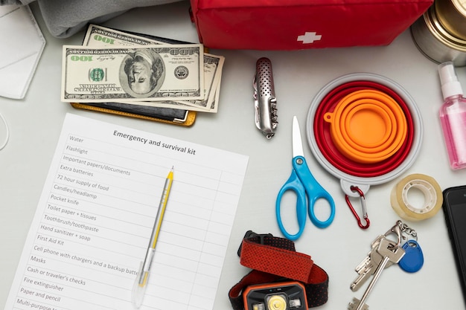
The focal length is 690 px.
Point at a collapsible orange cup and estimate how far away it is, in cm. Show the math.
Location: (368, 126)
Edges: (324, 118), (406, 133)
Size in pixels = sqrt((406 - 324)^2 + (133 - 118)^2) = 83 px
True size: about 9.3 cm
Depth = focal length * true size / size in pixels = 690 * 9.3 / 83 = 77.3 cm
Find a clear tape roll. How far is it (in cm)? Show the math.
Location: (424, 189)
Edges: (390, 201), (441, 193)
Size in pixels = sqrt((441 - 390)^2 + (201 - 193)^2) = 52 px
True size: about 5.7 cm
Depth = focal length * true size / size in pixels = 690 * 5.7 / 52 = 75.6 cm
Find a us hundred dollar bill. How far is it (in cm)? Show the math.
Location: (132, 73)
Edges: (62, 75), (202, 72)
Size in pixels = sqrt((202 - 62)^2 + (75 - 72)^2) = 140 px
True size: about 15.8 cm
Depth = focal length * true size / size in pixels = 690 * 15.8 / 140 = 77.9 cm
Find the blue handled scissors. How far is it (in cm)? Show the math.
Location: (302, 190)
Edges: (295, 116), (301, 233)
Size in pixels = sqrt((301 - 295)^2 + (233 - 116)^2) = 117 px
True size: about 13.0 cm
Depth = focal length * true size / size in pixels = 690 * 13.0 / 117 = 76.7 cm
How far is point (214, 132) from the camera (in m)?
0.78
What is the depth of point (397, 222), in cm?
75.7
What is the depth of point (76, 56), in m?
0.78
